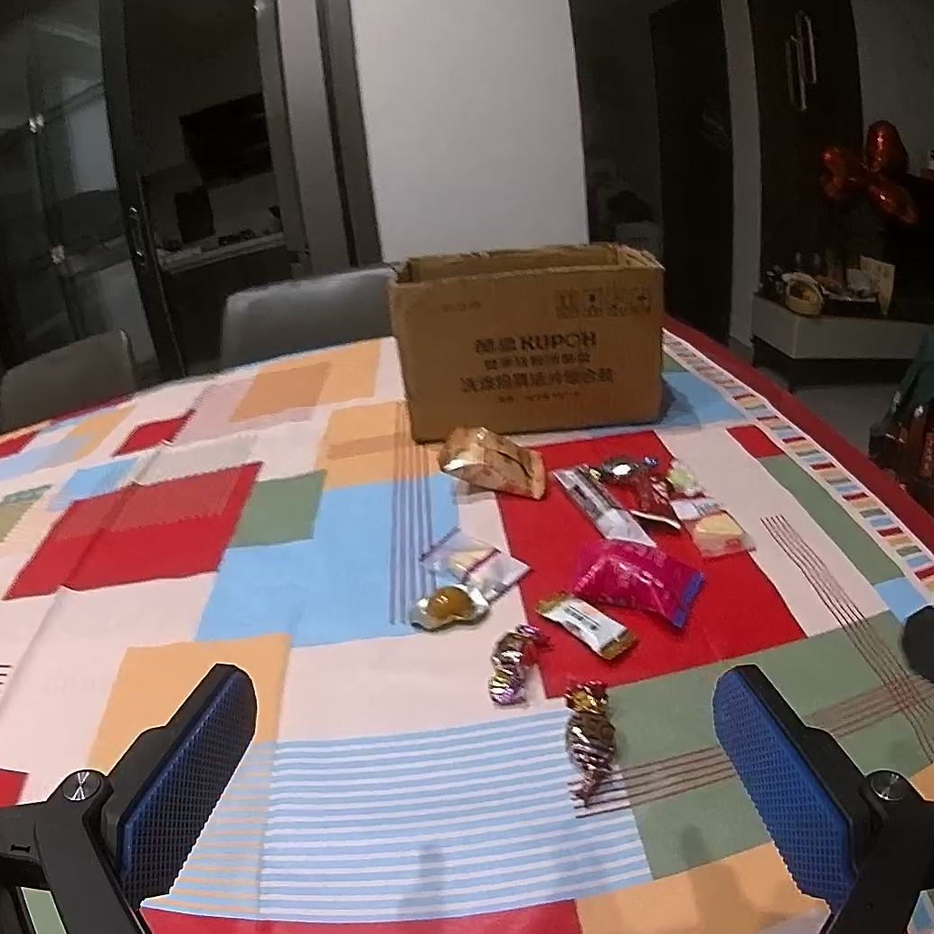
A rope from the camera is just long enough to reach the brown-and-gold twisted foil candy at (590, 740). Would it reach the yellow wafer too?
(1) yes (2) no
2
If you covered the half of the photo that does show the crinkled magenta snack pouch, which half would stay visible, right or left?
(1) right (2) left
2
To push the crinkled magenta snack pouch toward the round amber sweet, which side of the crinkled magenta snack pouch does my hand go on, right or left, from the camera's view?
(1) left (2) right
2
